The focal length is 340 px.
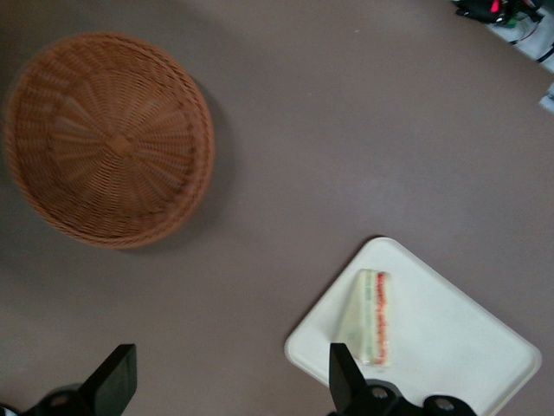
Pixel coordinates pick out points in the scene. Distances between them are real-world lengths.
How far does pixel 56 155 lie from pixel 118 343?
318 millimetres

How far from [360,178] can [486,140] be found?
0.200 m

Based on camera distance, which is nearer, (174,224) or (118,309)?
(174,224)

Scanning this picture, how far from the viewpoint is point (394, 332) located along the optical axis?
55.9 centimetres

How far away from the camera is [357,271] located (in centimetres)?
54.3

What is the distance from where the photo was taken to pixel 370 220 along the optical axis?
20.91 inches

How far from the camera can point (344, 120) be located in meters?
0.506

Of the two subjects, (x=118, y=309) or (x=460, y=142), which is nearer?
(x=460, y=142)

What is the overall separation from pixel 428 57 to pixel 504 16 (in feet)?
0.353

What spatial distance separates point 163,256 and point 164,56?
295 millimetres

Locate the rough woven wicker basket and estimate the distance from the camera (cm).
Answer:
(108,138), 49.1 cm

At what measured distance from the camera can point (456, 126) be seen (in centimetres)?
50.9

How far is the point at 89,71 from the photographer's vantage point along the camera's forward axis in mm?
468

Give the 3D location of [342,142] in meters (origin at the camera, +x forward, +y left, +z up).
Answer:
(0.512, -0.096, 0.106)

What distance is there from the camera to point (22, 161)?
47.1 centimetres

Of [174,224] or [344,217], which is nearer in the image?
[174,224]

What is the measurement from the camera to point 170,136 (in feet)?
1.610

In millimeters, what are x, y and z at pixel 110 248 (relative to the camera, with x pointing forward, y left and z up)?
(535, 271, -58)
